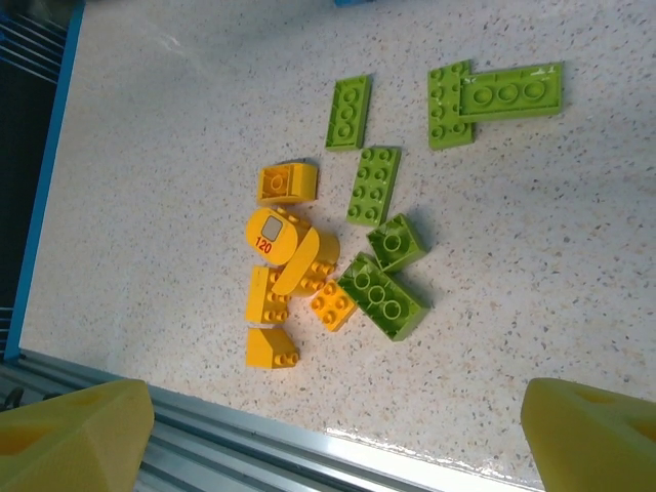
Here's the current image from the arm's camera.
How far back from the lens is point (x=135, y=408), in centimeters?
8.7 centimeters, roughly.
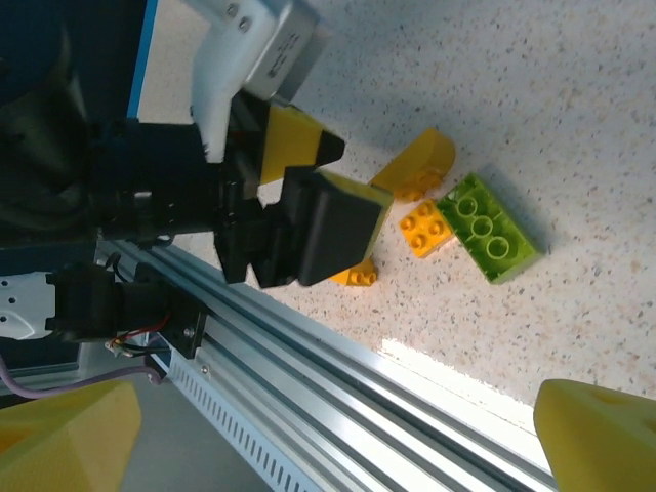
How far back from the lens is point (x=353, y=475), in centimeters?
31.7 centimeters, roughly.
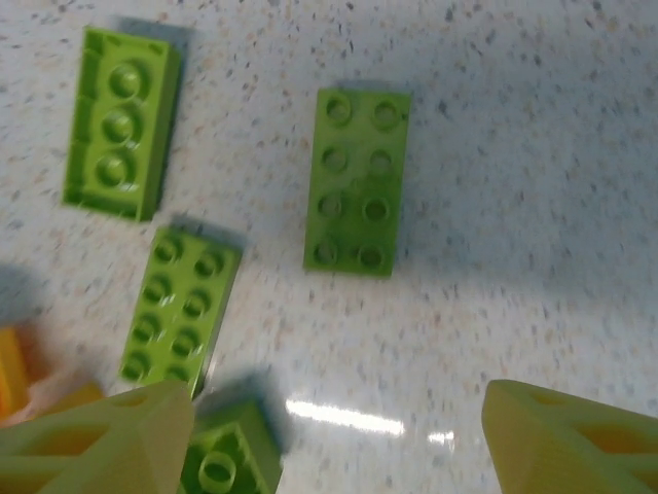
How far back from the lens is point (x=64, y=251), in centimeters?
16.3 centimeters, roughly.
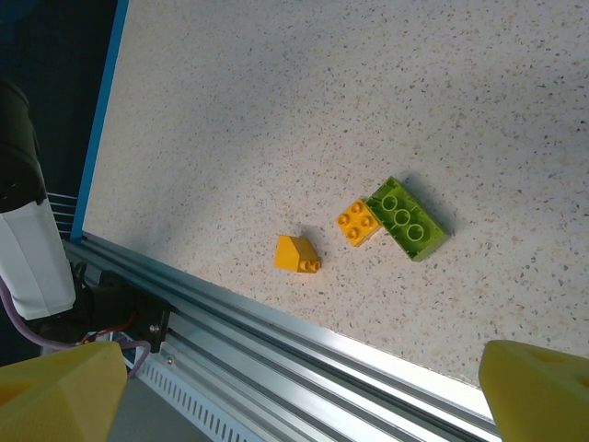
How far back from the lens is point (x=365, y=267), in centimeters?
31.8 centimeters, roughly.
